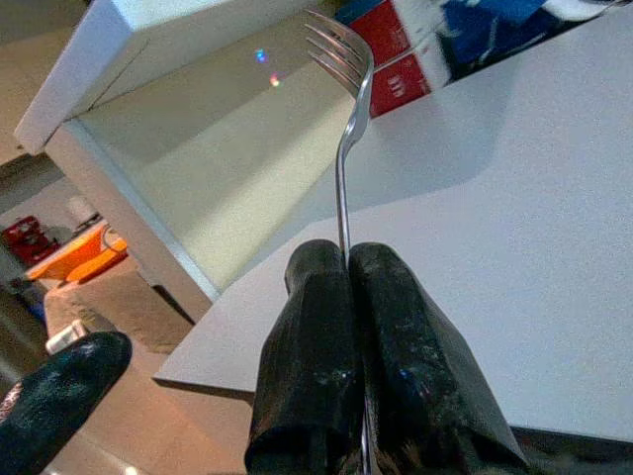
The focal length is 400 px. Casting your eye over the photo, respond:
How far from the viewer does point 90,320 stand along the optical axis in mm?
899

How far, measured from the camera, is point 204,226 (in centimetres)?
54.2

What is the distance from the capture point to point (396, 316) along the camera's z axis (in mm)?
65

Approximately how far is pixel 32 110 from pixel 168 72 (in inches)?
6.31

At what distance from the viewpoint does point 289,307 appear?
72mm

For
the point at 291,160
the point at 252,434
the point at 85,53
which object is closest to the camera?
the point at 252,434

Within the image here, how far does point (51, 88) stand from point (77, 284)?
1.781 feet

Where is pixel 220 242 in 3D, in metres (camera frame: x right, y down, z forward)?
(-0.134, 0.014, 0.554)

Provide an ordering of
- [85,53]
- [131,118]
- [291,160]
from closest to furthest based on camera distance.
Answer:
1. [85,53]
2. [131,118]
3. [291,160]

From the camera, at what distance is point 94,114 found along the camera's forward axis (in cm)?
45.5

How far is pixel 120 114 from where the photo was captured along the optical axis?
0.476 meters

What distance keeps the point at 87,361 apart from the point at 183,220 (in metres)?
0.379

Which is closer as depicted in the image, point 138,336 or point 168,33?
point 168,33

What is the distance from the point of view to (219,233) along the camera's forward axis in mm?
556

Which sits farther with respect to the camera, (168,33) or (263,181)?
(263,181)

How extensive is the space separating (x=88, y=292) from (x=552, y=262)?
828mm

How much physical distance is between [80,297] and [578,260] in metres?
0.890

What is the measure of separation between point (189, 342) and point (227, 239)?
0.520 feet

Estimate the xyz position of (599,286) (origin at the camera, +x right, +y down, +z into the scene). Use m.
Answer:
(0.148, 0.028, 0.208)

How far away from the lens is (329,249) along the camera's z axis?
0.099m

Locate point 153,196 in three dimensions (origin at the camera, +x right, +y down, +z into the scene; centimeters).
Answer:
(-20.4, -4.6, 49.9)

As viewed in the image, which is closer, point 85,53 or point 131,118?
point 85,53

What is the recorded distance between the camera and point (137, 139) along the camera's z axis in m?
0.492
